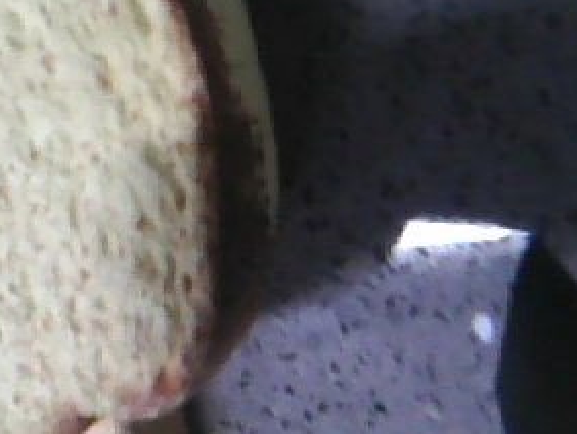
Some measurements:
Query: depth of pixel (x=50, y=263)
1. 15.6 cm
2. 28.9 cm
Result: 1.
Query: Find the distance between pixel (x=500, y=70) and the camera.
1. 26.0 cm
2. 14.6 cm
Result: 2.
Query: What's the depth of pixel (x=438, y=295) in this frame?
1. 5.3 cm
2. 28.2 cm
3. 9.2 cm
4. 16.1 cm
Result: 4.
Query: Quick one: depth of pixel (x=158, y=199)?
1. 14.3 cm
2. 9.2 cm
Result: 1.
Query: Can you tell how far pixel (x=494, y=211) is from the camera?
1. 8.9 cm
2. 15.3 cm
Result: 2.
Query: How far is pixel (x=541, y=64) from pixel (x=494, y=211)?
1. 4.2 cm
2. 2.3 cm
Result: 2.
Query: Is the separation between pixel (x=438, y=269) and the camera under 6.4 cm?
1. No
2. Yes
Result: 1.
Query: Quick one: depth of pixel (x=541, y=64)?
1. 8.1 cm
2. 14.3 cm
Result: 2.
